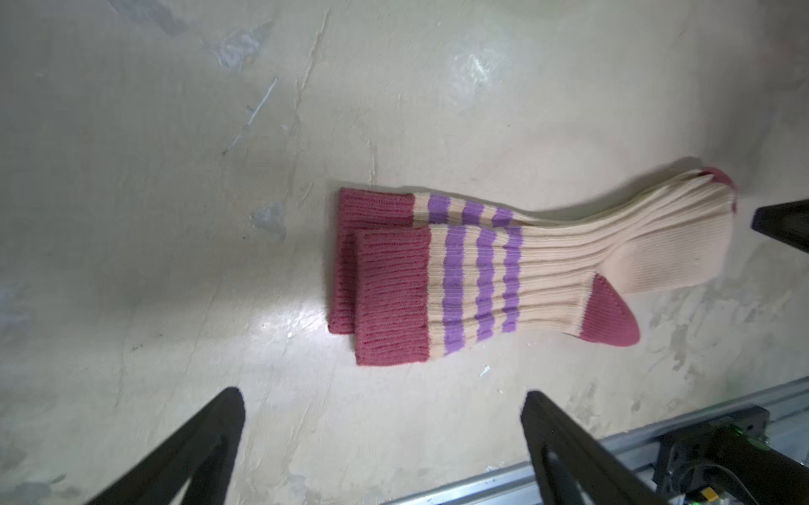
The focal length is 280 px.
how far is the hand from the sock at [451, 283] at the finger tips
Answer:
Estimated at 8.9 centimeters.
